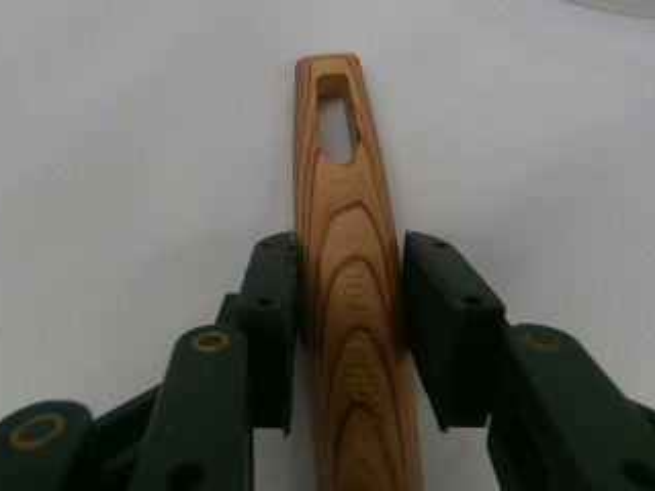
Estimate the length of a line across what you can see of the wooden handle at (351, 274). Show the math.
True size ≈ 1.9 cm
Edges: (304, 279), (398, 270)
Apparent size = √((398 − 304)² + (279 − 270)²) = 94 px
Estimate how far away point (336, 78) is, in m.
0.098
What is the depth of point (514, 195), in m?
0.111
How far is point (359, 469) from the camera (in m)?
0.079
